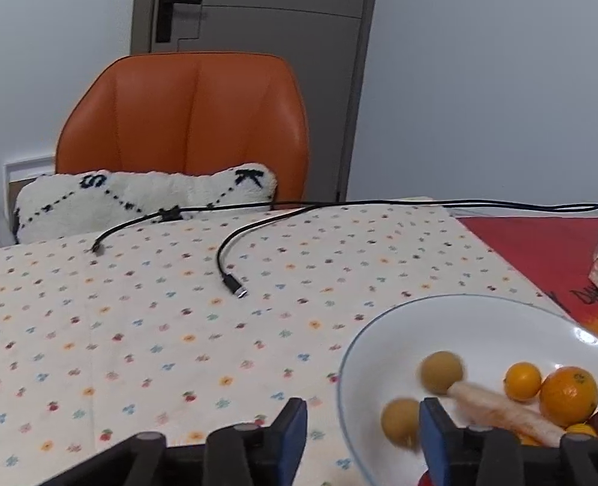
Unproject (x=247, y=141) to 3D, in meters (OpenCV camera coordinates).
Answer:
(-0.095, -0.181, 0.785)

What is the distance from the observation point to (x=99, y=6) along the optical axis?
128.0cm

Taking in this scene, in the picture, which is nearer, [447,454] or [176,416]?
[447,454]

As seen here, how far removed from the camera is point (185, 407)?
0.787 feet

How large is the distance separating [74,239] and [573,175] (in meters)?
0.929

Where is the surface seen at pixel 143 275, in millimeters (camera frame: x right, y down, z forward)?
(-134, 25, 365)

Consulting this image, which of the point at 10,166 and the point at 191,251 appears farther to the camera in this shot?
the point at 10,166

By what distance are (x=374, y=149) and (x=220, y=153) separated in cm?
97.3

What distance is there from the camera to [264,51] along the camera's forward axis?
5.073 feet

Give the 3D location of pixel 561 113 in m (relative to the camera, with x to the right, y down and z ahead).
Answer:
(0.568, -0.310, 0.843)

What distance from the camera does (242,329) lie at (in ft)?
1.003

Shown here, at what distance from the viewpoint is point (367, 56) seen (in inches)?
65.00

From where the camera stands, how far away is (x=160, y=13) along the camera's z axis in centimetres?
135.5

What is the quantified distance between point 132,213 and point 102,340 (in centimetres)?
44.8

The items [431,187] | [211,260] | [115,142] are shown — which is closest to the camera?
[211,260]

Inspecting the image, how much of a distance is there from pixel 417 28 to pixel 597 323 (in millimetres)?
1264

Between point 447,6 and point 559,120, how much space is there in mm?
565

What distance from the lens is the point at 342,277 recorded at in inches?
14.75

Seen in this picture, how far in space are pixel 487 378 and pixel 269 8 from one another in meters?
1.557

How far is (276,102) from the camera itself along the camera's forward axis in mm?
752

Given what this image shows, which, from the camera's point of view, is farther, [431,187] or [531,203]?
[431,187]

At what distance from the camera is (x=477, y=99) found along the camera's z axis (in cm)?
110.6

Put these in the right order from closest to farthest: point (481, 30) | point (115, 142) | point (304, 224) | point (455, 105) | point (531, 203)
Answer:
1. point (304, 224)
2. point (115, 142)
3. point (531, 203)
4. point (481, 30)
5. point (455, 105)
